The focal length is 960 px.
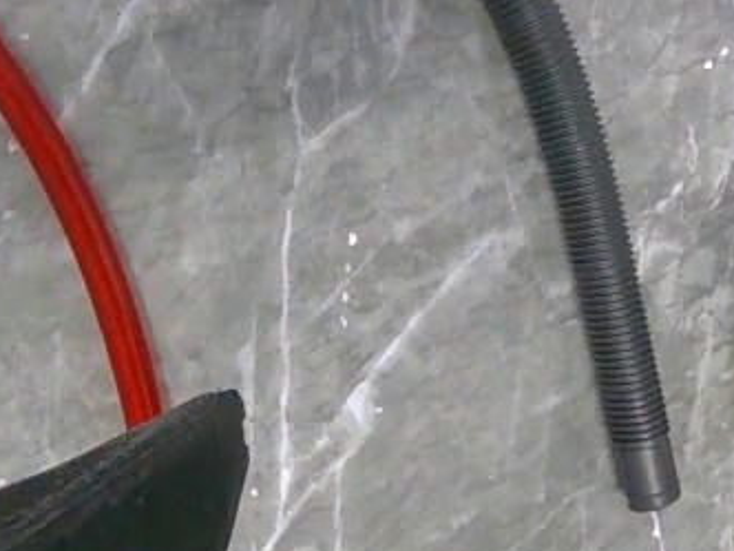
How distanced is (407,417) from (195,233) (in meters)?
0.101

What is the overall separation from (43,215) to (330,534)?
0.478 ft

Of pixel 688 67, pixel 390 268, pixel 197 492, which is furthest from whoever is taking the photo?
pixel 688 67

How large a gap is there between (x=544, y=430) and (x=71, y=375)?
17.4 cm

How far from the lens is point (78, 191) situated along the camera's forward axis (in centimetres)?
32.3

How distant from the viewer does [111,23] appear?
13.05 inches

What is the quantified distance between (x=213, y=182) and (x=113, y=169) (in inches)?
1.22

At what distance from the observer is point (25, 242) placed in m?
0.326

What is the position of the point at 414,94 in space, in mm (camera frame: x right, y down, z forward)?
(19, -67, 360)

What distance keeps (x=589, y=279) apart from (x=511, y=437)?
69mm

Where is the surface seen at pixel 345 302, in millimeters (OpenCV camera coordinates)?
(-6, 10, 354)

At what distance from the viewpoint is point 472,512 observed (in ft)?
1.215

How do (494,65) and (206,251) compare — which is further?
(494,65)

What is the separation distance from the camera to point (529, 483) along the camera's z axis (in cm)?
37.6

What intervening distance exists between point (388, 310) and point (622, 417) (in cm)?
10.1

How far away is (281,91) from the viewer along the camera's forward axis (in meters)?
0.347

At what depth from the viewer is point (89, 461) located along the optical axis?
0.393ft

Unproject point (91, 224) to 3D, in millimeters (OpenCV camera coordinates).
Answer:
(-84, -16, 324)

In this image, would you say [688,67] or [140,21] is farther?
[688,67]

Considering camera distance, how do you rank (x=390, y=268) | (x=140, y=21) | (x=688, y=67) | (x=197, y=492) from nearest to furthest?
(x=197, y=492), (x=140, y=21), (x=390, y=268), (x=688, y=67)

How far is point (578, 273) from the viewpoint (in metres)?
0.367

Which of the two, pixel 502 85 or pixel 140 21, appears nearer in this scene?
pixel 140 21

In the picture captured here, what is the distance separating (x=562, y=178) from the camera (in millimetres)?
361
